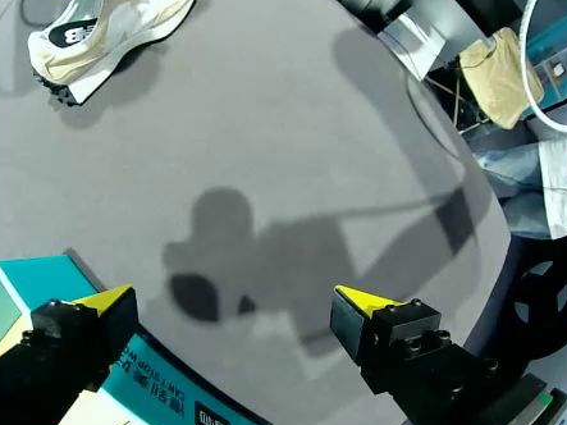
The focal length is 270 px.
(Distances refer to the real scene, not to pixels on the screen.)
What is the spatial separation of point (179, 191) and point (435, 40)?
111.2cm

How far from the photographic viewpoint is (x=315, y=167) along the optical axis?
352mm

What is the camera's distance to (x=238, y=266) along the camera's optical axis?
314 mm

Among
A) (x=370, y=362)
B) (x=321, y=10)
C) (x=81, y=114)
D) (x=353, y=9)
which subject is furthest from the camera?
(x=353, y=9)

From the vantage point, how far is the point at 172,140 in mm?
302

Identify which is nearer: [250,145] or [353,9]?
[250,145]

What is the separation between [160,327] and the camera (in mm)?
281

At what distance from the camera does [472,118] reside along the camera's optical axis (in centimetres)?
142.7

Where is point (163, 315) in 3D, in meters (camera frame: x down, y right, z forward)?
(0.126, -0.139, 0.283)

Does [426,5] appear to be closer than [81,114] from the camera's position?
No

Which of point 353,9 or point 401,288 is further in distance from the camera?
point 353,9

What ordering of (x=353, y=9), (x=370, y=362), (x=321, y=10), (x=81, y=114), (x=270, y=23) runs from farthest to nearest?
1. (x=353, y=9)
2. (x=321, y=10)
3. (x=270, y=23)
4. (x=81, y=114)
5. (x=370, y=362)

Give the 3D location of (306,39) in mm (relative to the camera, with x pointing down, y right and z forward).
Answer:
(-275, 45, 370)

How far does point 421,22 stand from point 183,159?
3.599ft

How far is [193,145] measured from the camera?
1.016 ft

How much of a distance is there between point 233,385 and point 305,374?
98mm

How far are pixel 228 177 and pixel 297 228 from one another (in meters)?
0.106

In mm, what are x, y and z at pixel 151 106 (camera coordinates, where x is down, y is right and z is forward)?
(-134, -166, 297)

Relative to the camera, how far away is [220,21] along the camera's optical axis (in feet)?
1.091

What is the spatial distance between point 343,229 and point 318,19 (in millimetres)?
354

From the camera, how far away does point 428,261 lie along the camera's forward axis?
0.399 metres

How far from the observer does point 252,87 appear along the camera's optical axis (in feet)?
1.106

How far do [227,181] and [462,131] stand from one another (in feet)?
5.710
